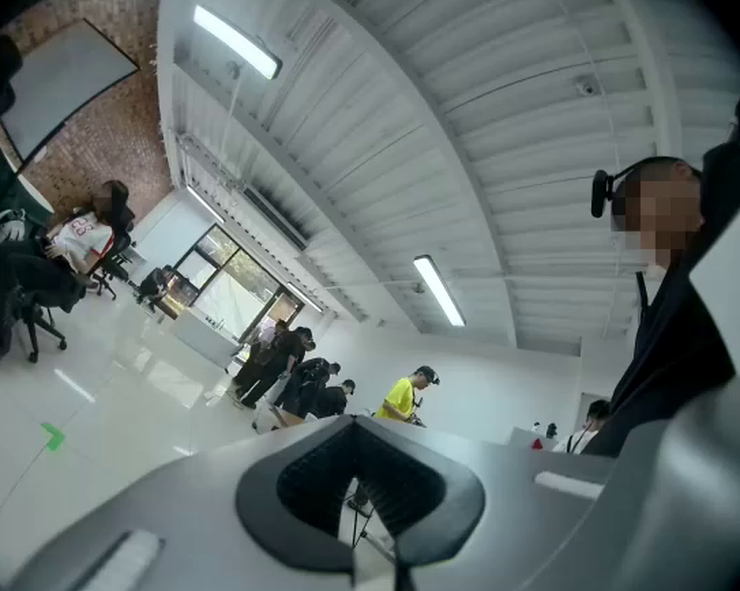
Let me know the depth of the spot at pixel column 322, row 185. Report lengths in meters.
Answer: 2.368 m
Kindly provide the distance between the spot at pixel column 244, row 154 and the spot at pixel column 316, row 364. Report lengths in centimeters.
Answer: 320.2 cm
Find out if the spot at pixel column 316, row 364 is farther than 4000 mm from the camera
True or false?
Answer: false
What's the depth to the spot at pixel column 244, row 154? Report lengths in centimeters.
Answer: 237.7 cm
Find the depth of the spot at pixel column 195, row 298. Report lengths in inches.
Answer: 156.4 in
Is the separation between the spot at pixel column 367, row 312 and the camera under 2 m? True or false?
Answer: false
